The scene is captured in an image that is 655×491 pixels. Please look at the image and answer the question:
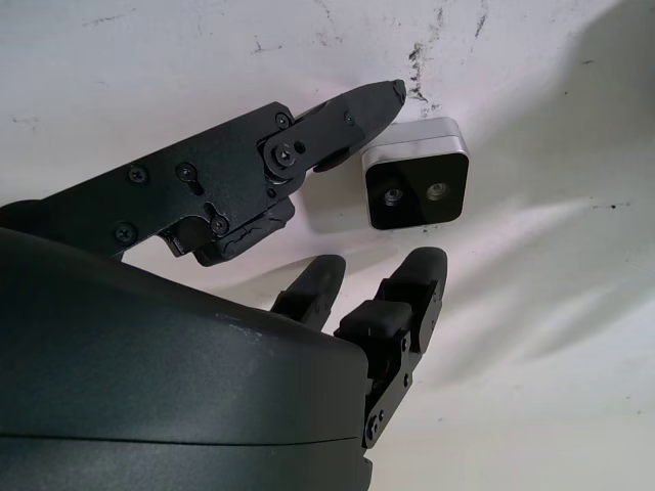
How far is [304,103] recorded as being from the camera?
151mm

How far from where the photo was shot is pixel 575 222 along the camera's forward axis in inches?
8.55

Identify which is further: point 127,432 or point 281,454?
point 281,454

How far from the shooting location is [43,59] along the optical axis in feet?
0.438

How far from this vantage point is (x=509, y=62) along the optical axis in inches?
5.64

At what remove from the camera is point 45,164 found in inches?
6.52

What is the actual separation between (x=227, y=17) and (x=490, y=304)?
24.2cm

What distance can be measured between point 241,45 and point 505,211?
0.147m

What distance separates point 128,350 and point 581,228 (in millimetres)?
236

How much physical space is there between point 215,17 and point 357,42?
0.152 feet

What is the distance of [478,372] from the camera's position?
391 mm

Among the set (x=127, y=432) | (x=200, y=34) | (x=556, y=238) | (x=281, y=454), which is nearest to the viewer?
(x=127, y=432)

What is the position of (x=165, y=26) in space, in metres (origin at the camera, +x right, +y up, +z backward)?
(-0.055, 0.070, -0.127)

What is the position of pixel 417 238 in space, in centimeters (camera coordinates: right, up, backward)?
(4.4, 0.4, -22.0)

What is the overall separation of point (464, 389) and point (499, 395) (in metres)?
0.054

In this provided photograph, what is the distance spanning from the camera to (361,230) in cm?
21.2

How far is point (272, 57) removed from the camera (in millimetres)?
137

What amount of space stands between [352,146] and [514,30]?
0.236 feet

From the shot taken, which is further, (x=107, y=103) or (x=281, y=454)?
(x=107, y=103)

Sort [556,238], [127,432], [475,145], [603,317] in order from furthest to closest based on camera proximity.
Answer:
1. [603,317]
2. [556,238]
3. [475,145]
4. [127,432]

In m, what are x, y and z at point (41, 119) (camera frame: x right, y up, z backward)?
(-0.111, 0.048, -0.150)

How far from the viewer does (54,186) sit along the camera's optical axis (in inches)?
6.88

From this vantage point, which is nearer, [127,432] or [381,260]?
[127,432]
